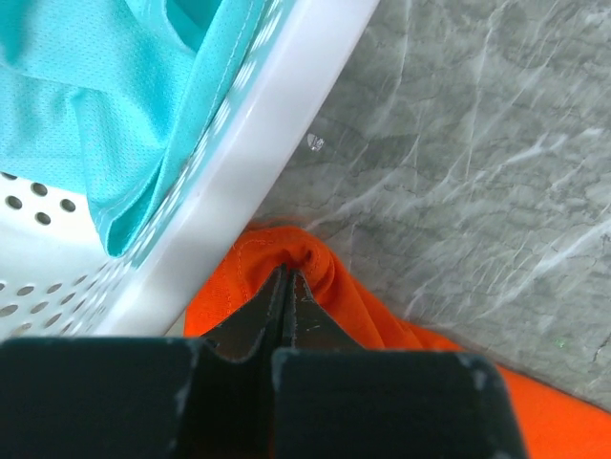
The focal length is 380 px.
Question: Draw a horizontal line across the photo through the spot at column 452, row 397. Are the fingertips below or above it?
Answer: The fingertips appear above the spot at column 452, row 397 in the photo.

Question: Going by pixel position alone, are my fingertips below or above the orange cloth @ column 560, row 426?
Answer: In the 2D image, the fingertips are above the orange cloth @ column 560, row 426.

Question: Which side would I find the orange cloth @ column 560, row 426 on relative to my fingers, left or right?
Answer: Right, no doubt.

